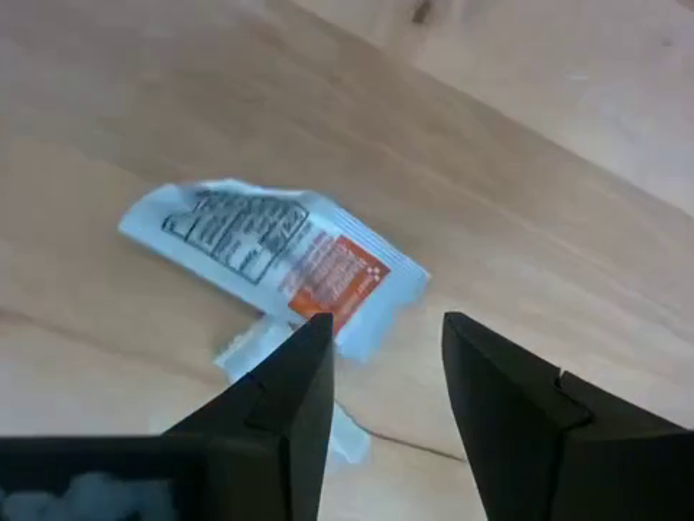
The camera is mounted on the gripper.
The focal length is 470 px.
Operator: Pixel column 253, row 410 from pixel column 93, row 304, distance?
[A] 34 mm
[B] 72 mm
[C] 16 mm
Robot: [B]
Operator: How far would I have to move to get from pixel column 193, row 87 to pixel column 362, row 86 in a straight line?
[A] 10 mm
[B] 6 mm
[C] 33 mm
[D] 18 mm
Robot: [C]
Operator: So how much further back is pixel column 93, row 304 than pixel column 633, row 65, then?
[A] 20 mm
[B] 34 mm
Robot: [A]
Operator: In terms of distance to the camera, which is greater: pixel column 522, row 129 or pixel column 253, row 410?
[A] pixel column 522, row 129
[B] pixel column 253, row 410
Robot: [A]
Operator: what's the real distance pixel column 667, row 90 to pixel column 522, row 129
[A] 82 mm
[B] 51 mm
[C] 19 mm
[D] 31 mm
Robot: [D]
Operator: I need to know: is pixel column 362, row 86 over 59 mm from the camera?
[A] No
[B] Yes
Robot: [B]
Operator: Pixel column 193, row 87: less than 60 mm from camera?
[A] Yes
[B] No
Robot: [B]
Operator: what depth is pixel column 667, row 90 at
[A] 194 mm
[B] 98 mm
[C] 49 mm
Robot: [B]
